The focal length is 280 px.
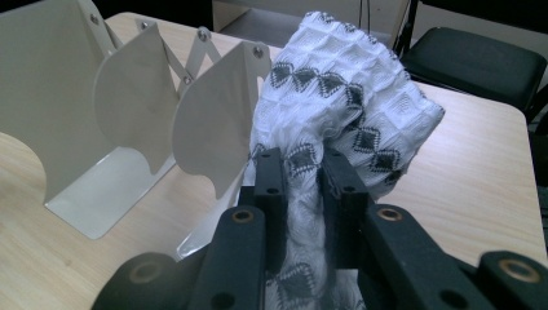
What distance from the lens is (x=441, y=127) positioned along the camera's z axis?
0.377 metres

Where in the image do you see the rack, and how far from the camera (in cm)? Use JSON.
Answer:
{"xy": [129, 116], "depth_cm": 25.6}

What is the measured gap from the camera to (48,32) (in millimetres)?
253

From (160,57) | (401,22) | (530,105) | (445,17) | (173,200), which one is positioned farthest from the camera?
(401,22)

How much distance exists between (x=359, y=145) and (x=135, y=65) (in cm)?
22.2

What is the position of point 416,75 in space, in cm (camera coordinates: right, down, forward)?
(49.0, -27.1, 95.6)

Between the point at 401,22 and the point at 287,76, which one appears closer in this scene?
the point at 287,76

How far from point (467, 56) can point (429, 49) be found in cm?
12.4

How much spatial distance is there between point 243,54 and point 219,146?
8.2 cm

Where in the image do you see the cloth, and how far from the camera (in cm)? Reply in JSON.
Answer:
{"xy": [343, 110], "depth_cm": 9.1}

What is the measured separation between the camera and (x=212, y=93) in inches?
8.59

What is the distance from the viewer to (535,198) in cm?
30.4

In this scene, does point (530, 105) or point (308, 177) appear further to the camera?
point (530, 105)

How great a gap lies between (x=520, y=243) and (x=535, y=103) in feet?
2.923

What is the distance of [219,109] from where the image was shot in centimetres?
23.1

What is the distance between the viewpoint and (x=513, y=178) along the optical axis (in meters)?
0.321

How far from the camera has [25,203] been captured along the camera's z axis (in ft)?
0.989

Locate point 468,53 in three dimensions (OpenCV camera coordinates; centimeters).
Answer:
(68.8, -35.7, 98.4)

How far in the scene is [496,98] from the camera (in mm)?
854
